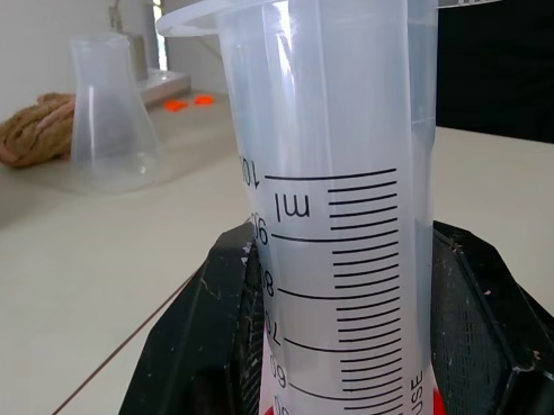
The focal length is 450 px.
Range to the point at (381, 264)?
A) 3 inches
B) 1 inch
C) 2 inches
Answer: A
closest to cam between the point at (400, 176) and the point at (86, 100)?
A) the point at (400, 176)
B) the point at (86, 100)
Answer: A
Looking at this photo, what's the depth of the point at (164, 75)?
A) 51 inches
B) 28 inches
Answer: B
the depth at the point at (318, 181)?
A) 10 inches
B) 5 inches
C) 3 inches
Answer: C
What's the depth to the point at (342, 403)?
Answer: 3 inches
Distance of the point at (333, 1) from camera < 2 inches?
A) Yes
B) No
Answer: B
